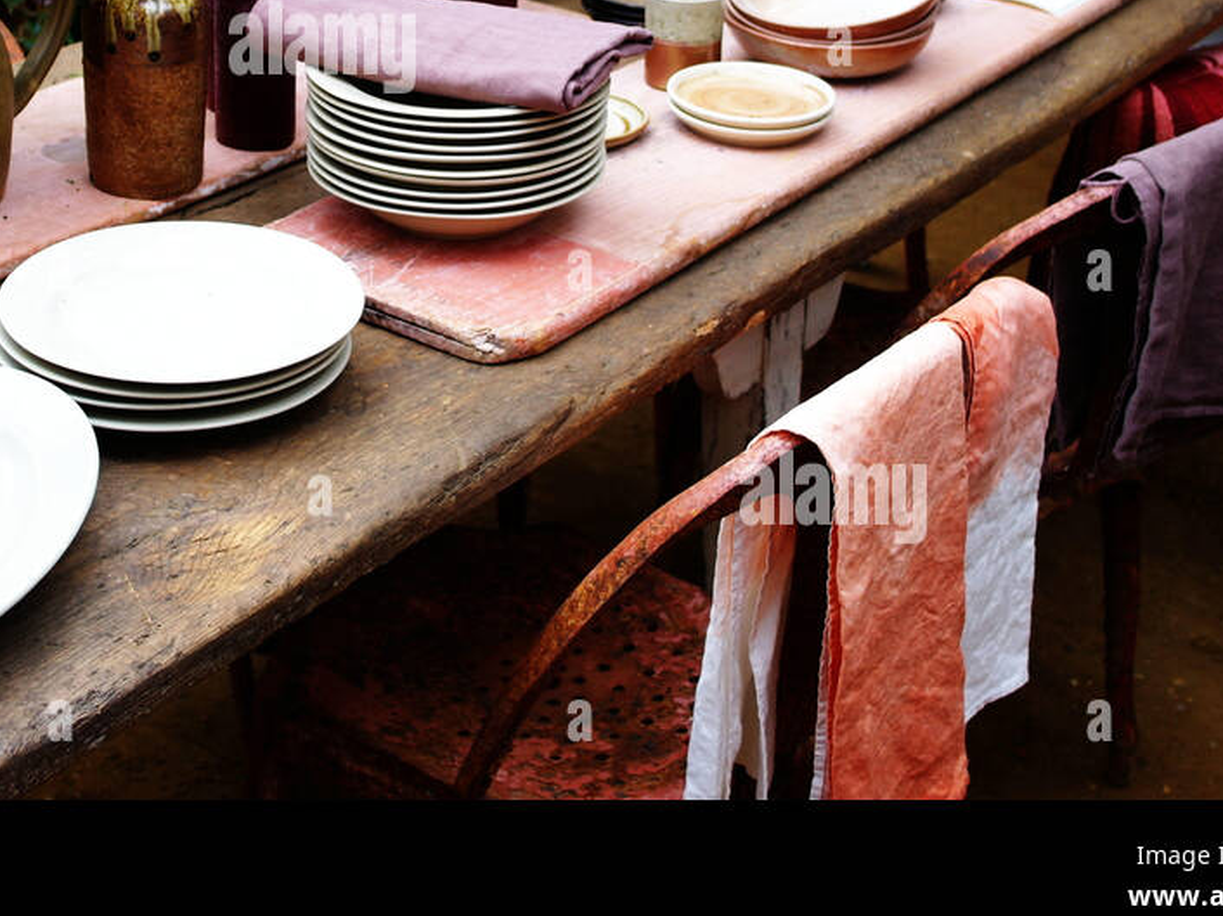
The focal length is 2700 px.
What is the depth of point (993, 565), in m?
1.859
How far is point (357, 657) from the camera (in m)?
1.992
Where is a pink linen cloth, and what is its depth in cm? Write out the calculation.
Position in the image: (892, 558)
Endpoints: (763, 788), (1019, 284)
Apparent size = √((1019 - 763)² + (788 - 284)²) = 565 px
True size ≈ 35.9 cm
Depth = focal length × true size / apparent size = 2700 × 35.9 / 565 = 171.6 cm
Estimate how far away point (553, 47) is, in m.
1.875
